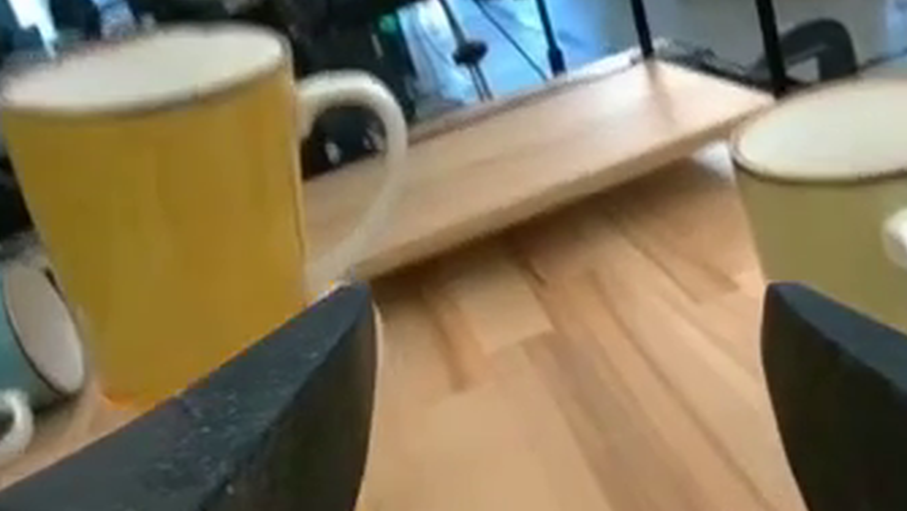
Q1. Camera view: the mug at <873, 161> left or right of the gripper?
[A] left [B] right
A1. [B]

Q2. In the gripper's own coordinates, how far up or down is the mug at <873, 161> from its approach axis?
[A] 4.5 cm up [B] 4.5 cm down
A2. [B]

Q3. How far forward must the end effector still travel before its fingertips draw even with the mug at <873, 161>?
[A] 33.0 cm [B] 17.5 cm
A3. [B]

